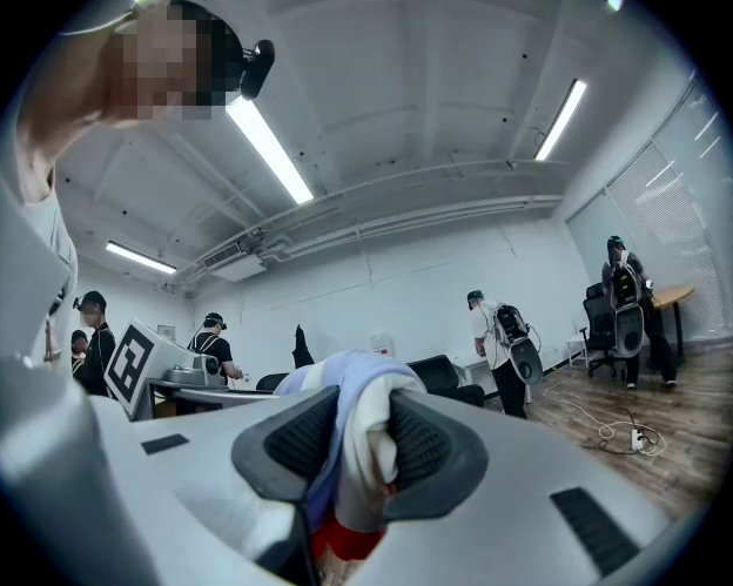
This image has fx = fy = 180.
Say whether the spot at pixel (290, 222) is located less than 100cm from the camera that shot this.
nope
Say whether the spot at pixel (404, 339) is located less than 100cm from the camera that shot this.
nope
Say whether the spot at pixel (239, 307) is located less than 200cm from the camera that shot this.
nope
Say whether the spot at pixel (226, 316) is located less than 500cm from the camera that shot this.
yep
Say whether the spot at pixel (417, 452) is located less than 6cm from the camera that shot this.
nope
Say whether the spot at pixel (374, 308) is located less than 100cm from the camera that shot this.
nope
